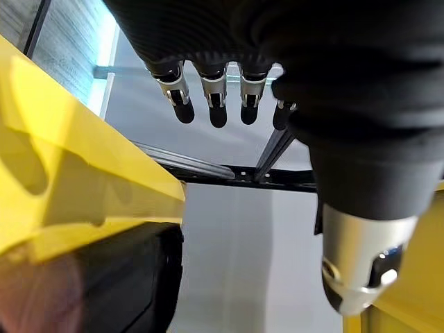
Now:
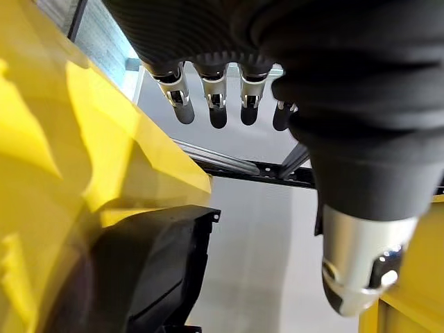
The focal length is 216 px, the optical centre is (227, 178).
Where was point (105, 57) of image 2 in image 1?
[69, 65]
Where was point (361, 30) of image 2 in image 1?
on the gripper
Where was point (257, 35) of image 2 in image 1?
on the gripper
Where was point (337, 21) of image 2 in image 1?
on the gripper
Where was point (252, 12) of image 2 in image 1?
on the gripper
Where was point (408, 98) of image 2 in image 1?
on the gripper
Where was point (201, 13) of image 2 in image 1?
on the gripper
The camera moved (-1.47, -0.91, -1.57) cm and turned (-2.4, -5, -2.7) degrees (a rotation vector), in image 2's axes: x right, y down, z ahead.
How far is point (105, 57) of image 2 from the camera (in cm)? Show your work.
Same point in image 1: (69, 65)
Lens distortion: small
Corrected for the turn = (69, 65) rotated by (2.4, 5, 2.7) degrees = (98, 53)
Parallax in x = 98 - 105 = -7 px, too small to triangulate
Depth ≈ 83.4 cm
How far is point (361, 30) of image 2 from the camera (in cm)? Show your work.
Same point in image 1: it moves with the camera, so can't triangulate
Depth ≈ 4.3 cm
